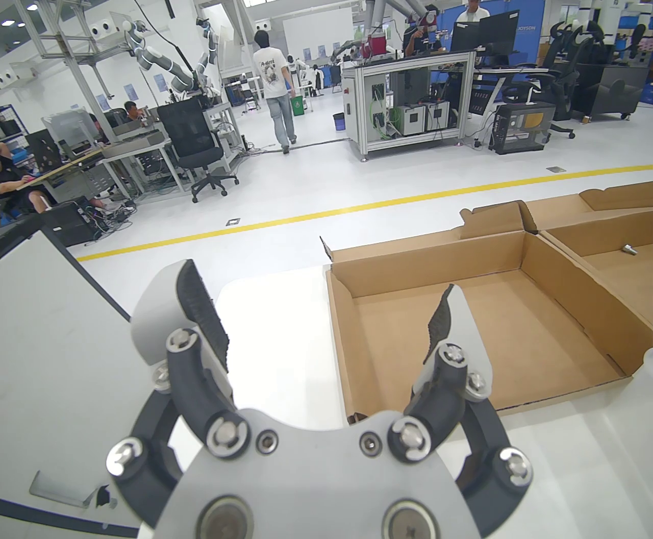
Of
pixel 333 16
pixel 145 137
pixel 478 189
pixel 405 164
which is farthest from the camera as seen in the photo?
pixel 333 16

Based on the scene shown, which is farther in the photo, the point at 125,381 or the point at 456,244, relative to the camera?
the point at 125,381

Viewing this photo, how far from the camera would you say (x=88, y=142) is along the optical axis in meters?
3.04

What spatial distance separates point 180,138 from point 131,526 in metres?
3.28

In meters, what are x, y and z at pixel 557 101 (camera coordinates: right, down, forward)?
(2.813, -2.008, 2.558)

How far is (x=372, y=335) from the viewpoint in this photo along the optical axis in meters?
0.34

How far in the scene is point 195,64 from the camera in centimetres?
352.6

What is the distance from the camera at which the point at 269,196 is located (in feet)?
8.52

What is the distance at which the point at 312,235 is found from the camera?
75.60 inches

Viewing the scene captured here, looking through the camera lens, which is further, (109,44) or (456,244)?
(109,44)

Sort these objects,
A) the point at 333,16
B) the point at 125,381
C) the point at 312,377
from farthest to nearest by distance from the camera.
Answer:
the point at 333,16
the point at 125,381
the point at 312,377

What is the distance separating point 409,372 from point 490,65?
3.43 metres

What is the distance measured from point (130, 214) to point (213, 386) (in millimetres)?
3875

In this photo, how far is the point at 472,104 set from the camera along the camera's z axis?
8.756 feet

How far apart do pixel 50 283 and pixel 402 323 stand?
60.0cm

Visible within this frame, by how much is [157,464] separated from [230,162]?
389.2 cm

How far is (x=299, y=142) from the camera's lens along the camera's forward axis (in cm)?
388.9

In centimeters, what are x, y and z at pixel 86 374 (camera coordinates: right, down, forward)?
(-43.7, 19.2, 43.2)

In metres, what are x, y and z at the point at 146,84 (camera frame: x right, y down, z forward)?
(-2.647, -2.894, 3.519)

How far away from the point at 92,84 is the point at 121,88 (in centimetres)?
38.7

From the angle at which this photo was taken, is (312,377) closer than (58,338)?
Yes

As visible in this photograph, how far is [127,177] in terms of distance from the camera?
337.8 centimetres

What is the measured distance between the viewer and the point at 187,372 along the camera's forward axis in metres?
0.07
